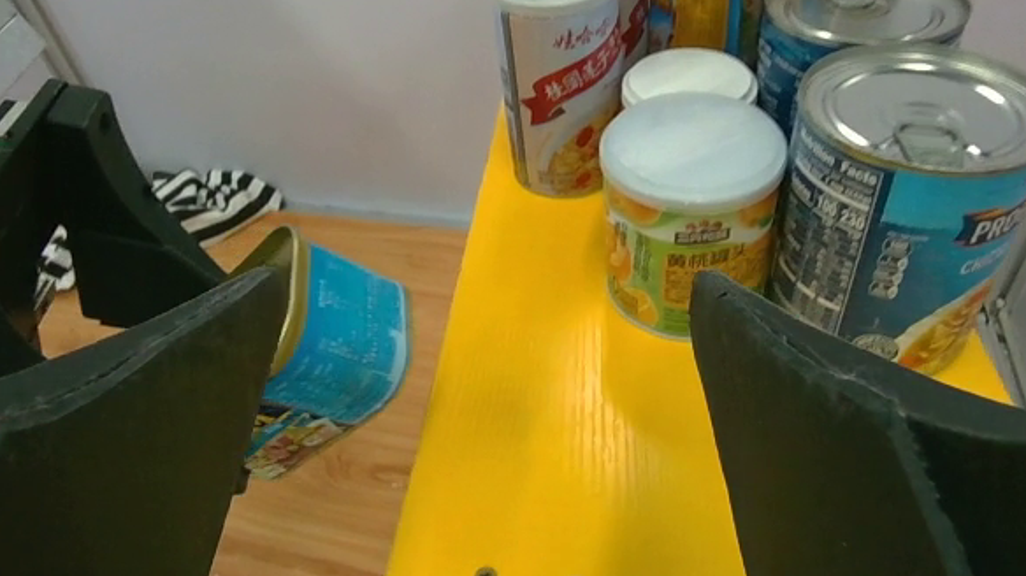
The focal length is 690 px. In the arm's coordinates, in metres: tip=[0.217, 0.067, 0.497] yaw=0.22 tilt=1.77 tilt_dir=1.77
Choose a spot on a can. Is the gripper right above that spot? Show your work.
Can: pixel (923, 141)
Going straight down, the gripper lands at: (538, 573)
Error right in the image ≈ 0.139 m
Error up in the image ≈ 0.083 m
Image right, in the arm's axes = (cos(yaw), sin(yaw)) = (cos(0.22), sin(0.22)) = (0.976, 0.218)
Image up, in the arm's axes = (-sin(yaw), cos(yaw)) = (-0.218, 0.976)
Move = error right * image right + error up * image up = 0.139 * (0.976, 0.218) + 0.083 * (-0.218, 0.976) = (0.118, 0.111) m
Goal = tip + move = (0.217, 0.067) + (0.118, 0.111) = (0.335, 0.178) m
Distance to move = sqrt(0.118^2 + 0.111^2) = 0.162 m
Lined up (within 0.02 m)? 0.162 >= 0.02, so no
